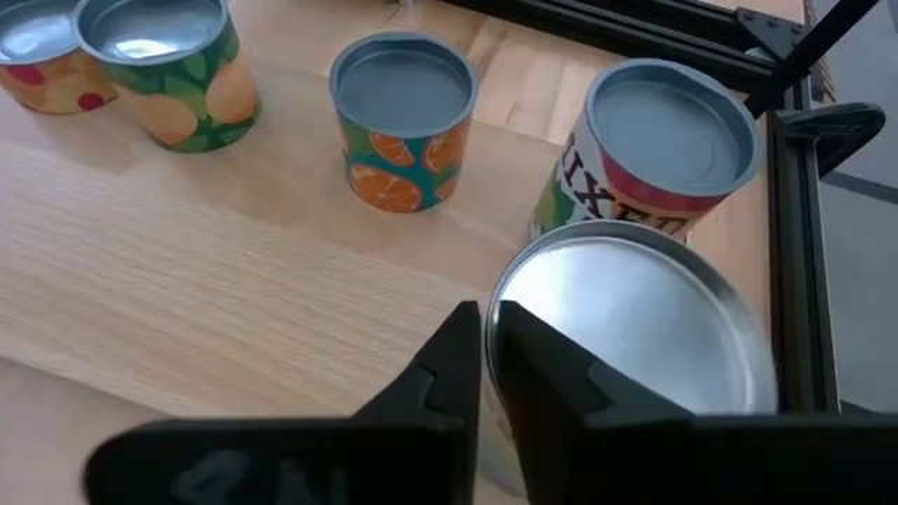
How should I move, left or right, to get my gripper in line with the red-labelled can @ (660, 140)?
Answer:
right
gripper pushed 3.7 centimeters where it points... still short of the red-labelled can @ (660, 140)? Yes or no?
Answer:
Yes
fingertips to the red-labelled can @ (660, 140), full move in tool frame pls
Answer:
6.6 centimeters to the right / 3.5 centimeters up / 7.6 centimeters forward
